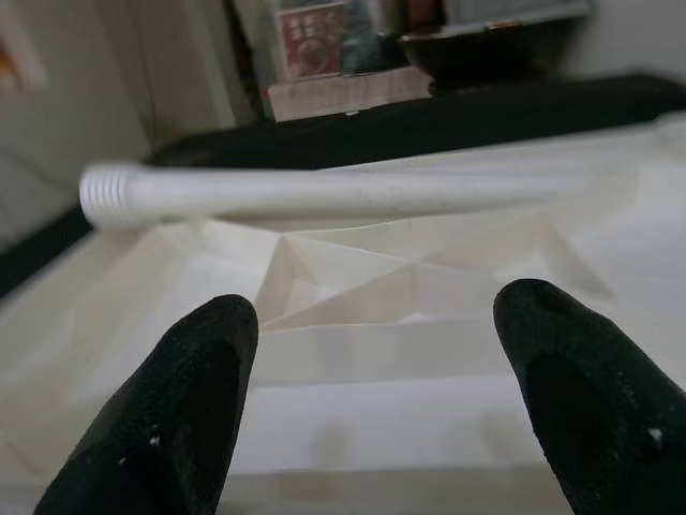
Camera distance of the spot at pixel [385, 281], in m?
0.239 metres
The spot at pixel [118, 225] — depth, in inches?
15.0 inches
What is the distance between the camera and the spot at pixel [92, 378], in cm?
21.9 centimetres
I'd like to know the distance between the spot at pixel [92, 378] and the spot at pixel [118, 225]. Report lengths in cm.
19.7 centimetres
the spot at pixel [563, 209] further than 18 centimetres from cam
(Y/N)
Y
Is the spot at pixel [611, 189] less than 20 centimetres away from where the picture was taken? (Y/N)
N
